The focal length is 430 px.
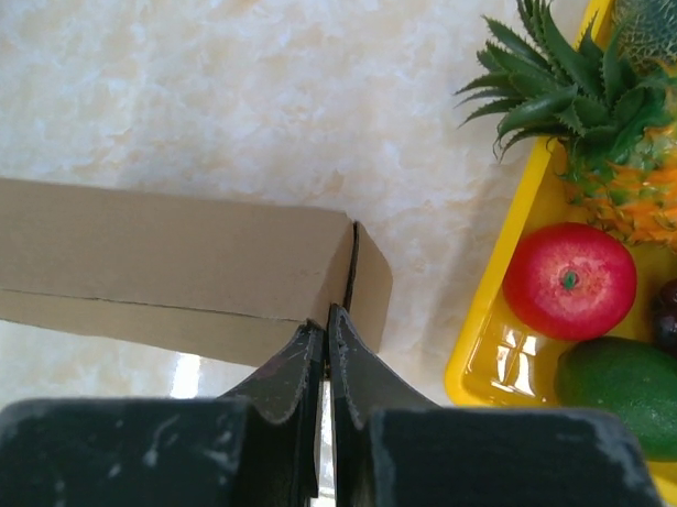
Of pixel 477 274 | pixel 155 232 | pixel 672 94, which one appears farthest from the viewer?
pixel 477 274

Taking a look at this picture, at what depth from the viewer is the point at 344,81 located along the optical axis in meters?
0.375

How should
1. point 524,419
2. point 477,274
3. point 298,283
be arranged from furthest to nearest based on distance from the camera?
point 477,274
point 298,283
point 524,419

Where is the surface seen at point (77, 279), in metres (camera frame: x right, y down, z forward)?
(-0.091, 0.009, 0.149)

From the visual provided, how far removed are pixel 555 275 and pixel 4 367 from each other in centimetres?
46.6

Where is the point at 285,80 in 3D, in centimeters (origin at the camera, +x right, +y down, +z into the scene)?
(-4.7, -15.4, 38.5)

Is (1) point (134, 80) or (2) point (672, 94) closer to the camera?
(2) point (672, 94)

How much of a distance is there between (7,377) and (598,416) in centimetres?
49.2

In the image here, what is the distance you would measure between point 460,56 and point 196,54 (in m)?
0.242

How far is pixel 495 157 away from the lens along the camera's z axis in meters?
0.340

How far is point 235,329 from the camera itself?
0.444 feet

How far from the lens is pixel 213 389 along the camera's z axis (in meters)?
0.353

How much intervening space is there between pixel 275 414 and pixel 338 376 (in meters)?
0.025

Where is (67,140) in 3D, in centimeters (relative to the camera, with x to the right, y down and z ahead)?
(-26.5, -11.1, 41.9)

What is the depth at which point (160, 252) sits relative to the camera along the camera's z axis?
0.156m

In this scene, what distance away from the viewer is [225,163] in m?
0.383

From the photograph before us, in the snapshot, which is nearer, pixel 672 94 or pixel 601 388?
pixel 672 94

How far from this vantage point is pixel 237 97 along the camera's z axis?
0.391 meters

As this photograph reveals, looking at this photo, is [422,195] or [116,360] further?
[116,360]

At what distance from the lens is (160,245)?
0.523ft

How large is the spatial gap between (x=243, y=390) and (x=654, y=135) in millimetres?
241

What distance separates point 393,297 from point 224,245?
0.664 feet

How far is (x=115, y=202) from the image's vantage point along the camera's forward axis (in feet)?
0.608
